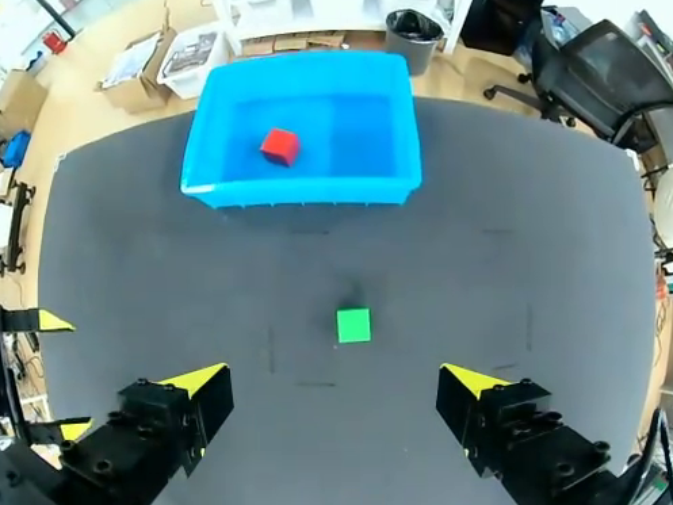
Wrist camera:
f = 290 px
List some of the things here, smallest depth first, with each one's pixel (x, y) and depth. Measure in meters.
green cube: [354, 325], 0.258 m
red cube: [280, 146], 0.273 m
blue plastic bin: [351, 113], 0.307 m
gray trash can: [410, 34], 0.893 m
cardboard box: [141, 92], 0.905 m
white plastic bin: [188, 61], 0.969 m
cardboard box: [331, 39], 1.059 m
cardboard box: [290, 42], 1.062 m
cardboard box: [264, 45], 1.070 m

